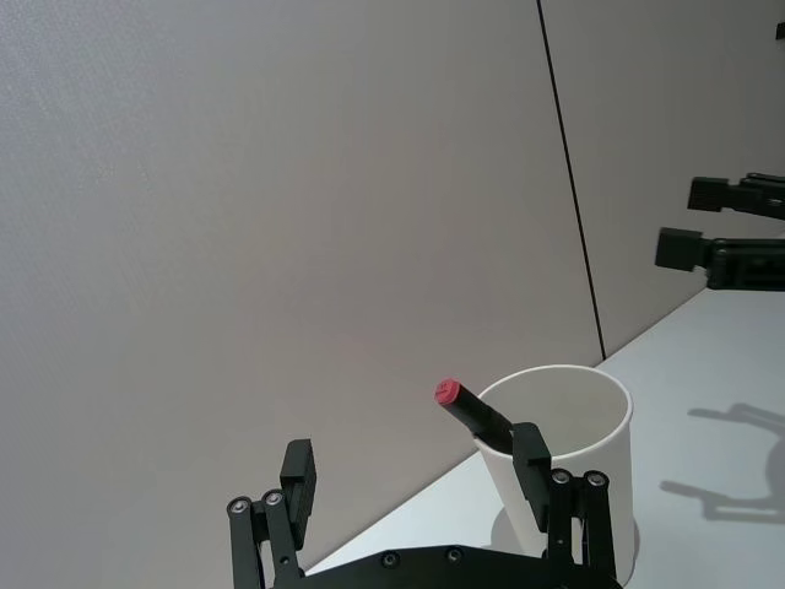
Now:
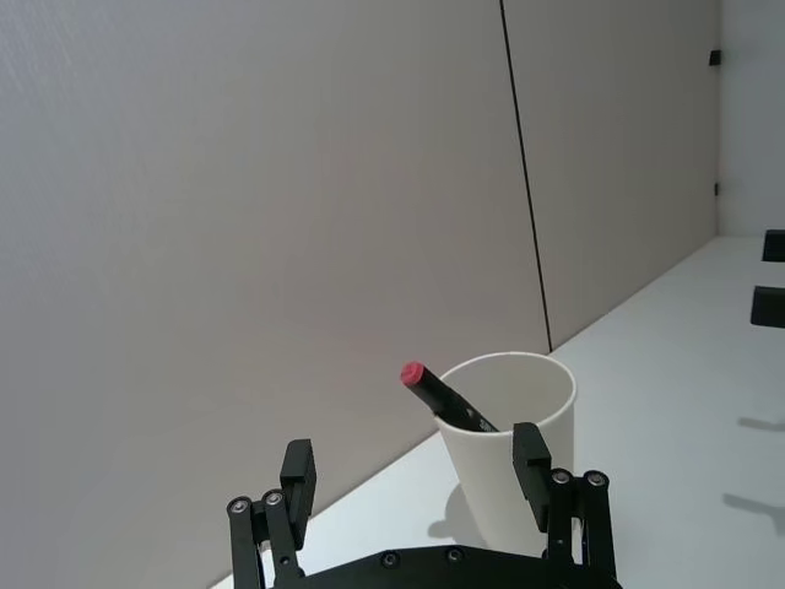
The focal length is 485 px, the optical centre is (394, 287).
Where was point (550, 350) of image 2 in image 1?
[601, 360]
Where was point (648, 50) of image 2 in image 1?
[703, 32]
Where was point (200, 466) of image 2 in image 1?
[231, 487]
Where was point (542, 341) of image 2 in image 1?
[593, 351]
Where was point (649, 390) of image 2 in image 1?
[716, 405]
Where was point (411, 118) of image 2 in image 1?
[443, 119]
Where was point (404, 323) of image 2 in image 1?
[441, 335]
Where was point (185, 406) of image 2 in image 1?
[214, 425]
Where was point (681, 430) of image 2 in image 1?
[756, 451]
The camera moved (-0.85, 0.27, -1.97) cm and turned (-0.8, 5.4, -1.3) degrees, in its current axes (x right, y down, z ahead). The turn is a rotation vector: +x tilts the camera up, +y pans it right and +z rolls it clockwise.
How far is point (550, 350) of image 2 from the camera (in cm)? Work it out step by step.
In image 1: (601, 360)
Lens distortion: small
Corrected for the turn = (601, 360) rotated by (0.8, -5.4, 1.3) degrees = (547, 355)
Disparity in y = 355 - 350 = 5 px, too small to triangulate
Depth by eye: about 54.1 cm
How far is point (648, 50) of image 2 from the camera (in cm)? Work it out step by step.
In image 1: (703, 32)
Lens distortion: small
Corrected for the turn = (703, 32) rotated by (0.8, -5.4, 1.3) degrees = (649, 43)
Disparity in y = 43 - 50 = -7 px, too small to triangulate
Depth by eye: about 55.5 cm
